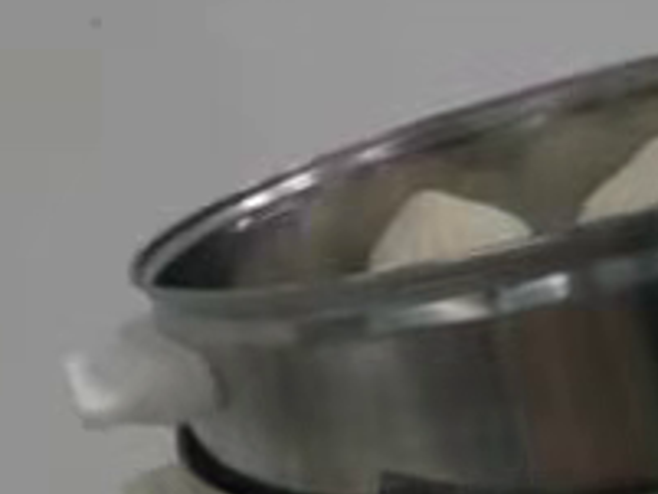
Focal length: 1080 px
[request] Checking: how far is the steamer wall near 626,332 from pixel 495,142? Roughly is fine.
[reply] 26 cm.
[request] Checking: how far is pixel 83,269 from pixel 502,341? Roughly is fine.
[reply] 45 cm.
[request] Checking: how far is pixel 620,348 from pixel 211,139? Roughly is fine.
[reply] 45 cm.
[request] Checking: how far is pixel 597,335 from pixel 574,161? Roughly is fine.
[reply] 26 cm.
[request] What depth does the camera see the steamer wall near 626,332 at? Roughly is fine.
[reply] 29 cm.
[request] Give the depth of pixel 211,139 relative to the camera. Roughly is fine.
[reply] 71 cm.
